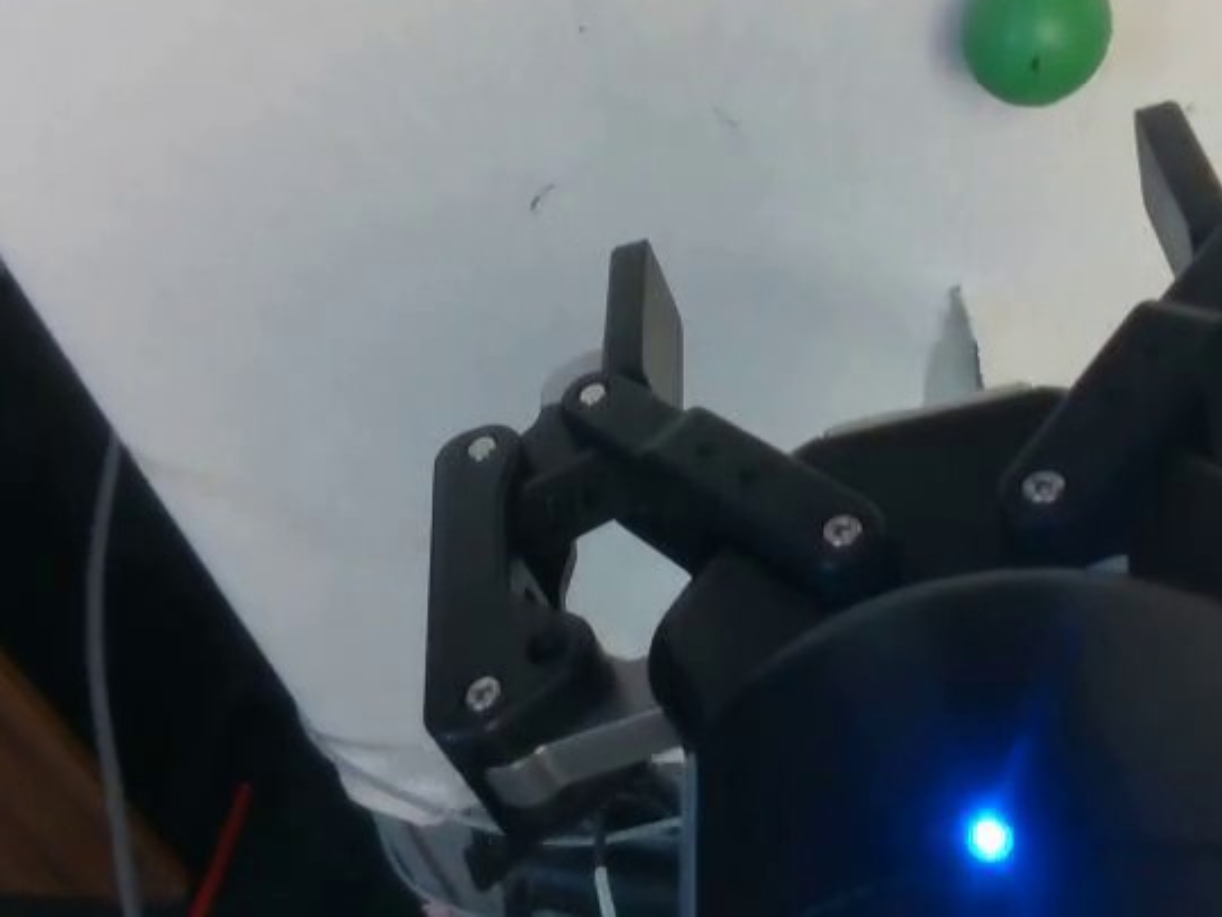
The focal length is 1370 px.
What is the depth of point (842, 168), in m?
0.477
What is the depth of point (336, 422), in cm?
59.4
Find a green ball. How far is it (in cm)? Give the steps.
Position in the image: (1037, 16)
Edge pixels: (962, 29), (1109, 29)
Span in pixels = 1109 - 962 = 147 px
Actual span ≈ 4.2 cm
Depth = focal length × actual span / span in pixels = 1370 × 4.2 / 147 = 39.1 cm
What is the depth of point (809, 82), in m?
0.456
